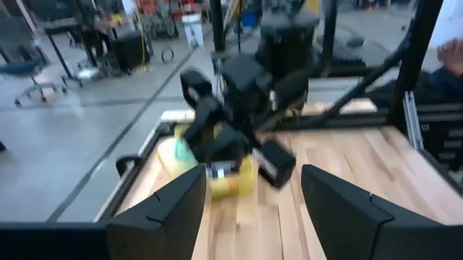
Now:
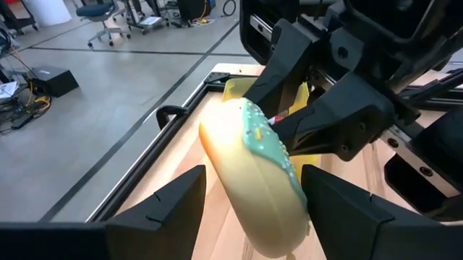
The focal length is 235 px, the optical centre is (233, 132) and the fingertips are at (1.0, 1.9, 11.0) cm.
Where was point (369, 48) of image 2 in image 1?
[237, 112]
